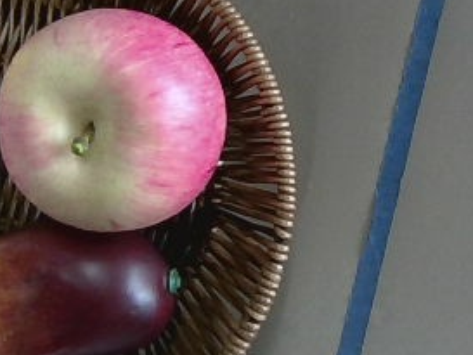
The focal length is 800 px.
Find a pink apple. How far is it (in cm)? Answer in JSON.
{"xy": [113, 106], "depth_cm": 27.2}
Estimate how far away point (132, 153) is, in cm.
27.2
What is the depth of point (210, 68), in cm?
30.1
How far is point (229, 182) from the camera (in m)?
0.333
